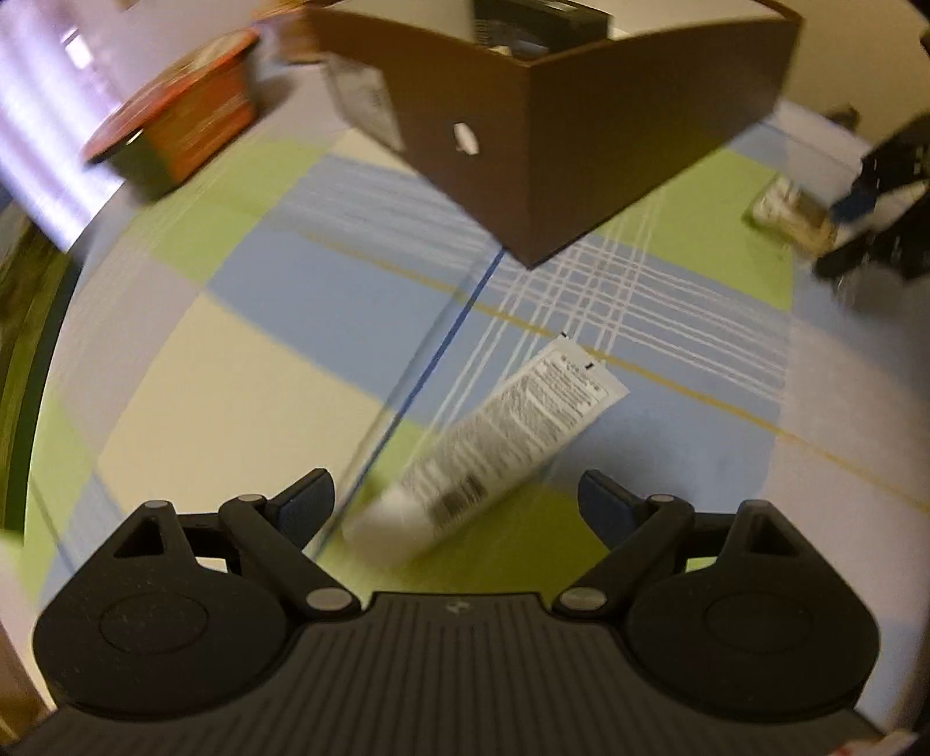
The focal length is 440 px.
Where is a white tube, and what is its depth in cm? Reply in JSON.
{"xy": [560, 392], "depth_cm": 20.0}
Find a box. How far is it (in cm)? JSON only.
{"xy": [547, 145], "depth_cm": 16.2}
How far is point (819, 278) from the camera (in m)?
0.205
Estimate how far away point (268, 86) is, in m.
0.412
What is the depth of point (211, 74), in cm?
26.6
